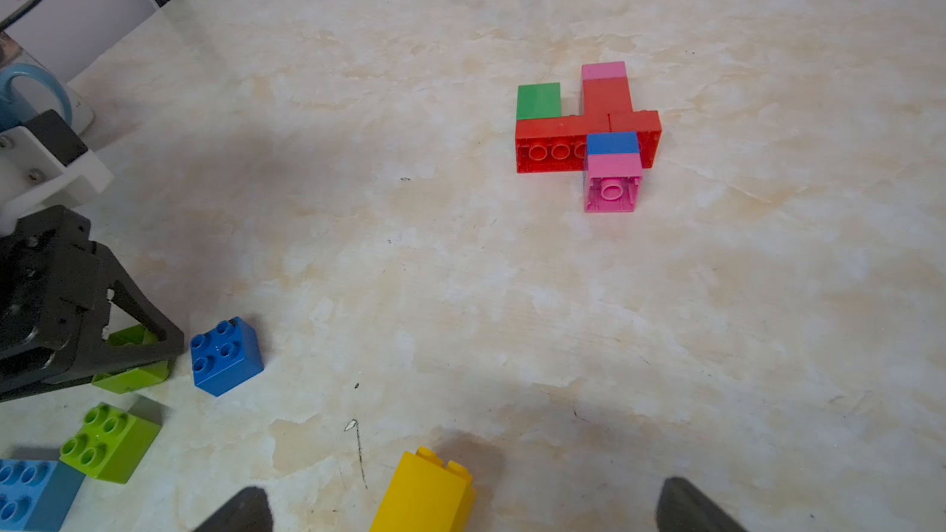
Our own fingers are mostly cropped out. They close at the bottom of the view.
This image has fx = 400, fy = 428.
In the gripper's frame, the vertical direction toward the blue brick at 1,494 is down.
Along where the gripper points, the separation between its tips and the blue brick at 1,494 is 83 mm.
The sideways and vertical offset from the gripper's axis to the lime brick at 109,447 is 198 mm to the left and 91 mm down.
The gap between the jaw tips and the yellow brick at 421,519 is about 87 mm.
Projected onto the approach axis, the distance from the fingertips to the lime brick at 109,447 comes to 96 mm.
